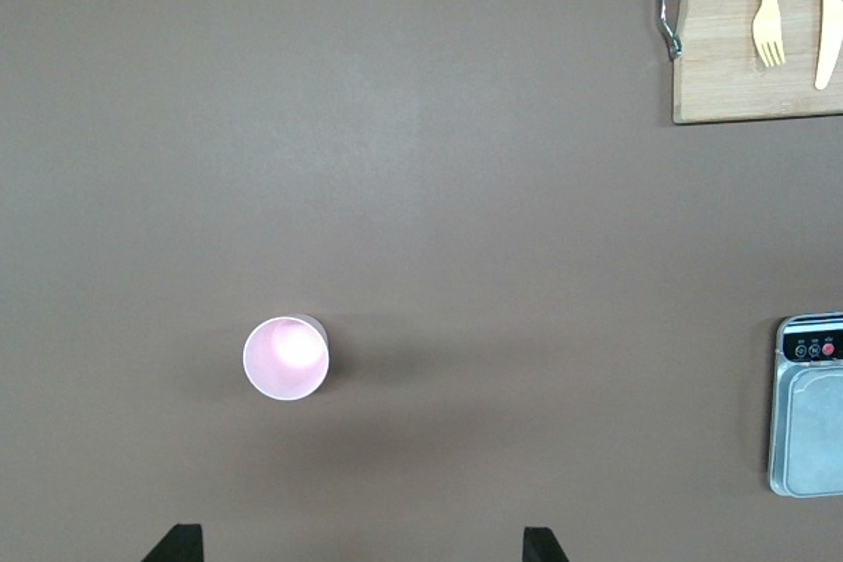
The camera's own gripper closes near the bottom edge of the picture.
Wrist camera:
Question: How far must I translate sideways so my jaws align with the pink cup located at (285, 350)? Give it in millimeters.
Answer: left by 106

Question: The pink cup located at (285, 350): how far above or below the gripper axis, as the wrist camera sees it? Give it in millimeters.
Answer: up by 12

Question: Distance from the jaw tips to the pink cup located at (285, 350) along the approach axis? Give it in millimeters.
Answer: 389

